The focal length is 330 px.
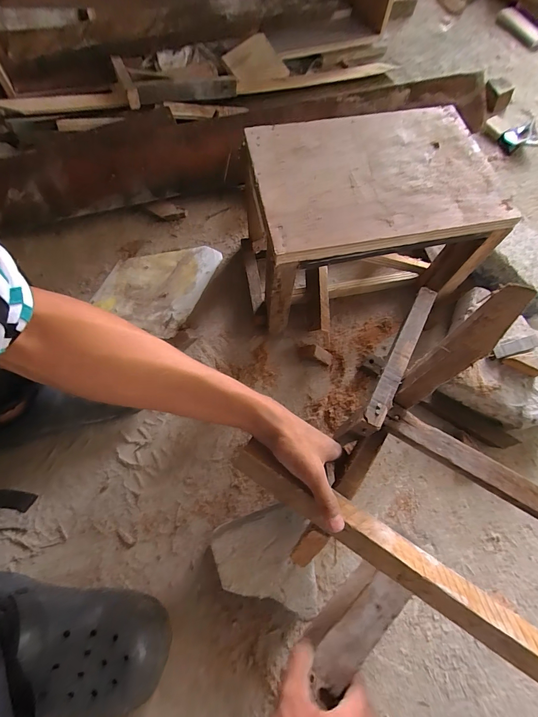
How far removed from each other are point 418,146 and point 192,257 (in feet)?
1.362

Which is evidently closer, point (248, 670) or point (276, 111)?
point (248, 670)

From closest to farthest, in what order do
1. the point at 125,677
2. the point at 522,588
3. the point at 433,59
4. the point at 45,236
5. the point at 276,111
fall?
the point at 125,677 → the point at 522,588 → the point at 45,236 → the point at 276,111 → the point at 433,59

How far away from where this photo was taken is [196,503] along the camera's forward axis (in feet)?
1.590

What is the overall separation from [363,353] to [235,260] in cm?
29.5

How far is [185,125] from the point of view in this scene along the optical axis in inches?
25.66

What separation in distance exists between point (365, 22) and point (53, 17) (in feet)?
2.609

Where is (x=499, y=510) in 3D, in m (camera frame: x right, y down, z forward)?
(0.347, 0.228, 0.496)

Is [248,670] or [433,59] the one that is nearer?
[248,670]

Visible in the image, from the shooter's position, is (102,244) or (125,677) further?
(102,244)

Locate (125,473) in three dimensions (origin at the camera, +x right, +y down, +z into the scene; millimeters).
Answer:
(-214, 173, 495)

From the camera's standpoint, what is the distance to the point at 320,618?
1.195 feet

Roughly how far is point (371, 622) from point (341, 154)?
580 mm

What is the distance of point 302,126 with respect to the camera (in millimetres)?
485

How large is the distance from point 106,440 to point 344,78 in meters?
0.981

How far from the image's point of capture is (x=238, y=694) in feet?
1.334

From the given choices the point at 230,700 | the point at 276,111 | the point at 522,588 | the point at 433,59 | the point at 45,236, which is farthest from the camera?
the point at 433,59

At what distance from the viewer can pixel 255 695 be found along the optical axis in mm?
408

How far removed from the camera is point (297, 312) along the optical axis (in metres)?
0.607

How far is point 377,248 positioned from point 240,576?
17.15 inches

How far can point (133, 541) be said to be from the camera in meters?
0.463

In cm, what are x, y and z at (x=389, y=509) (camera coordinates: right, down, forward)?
(18.0, 22.6, 49.4)

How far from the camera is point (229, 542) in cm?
40.5
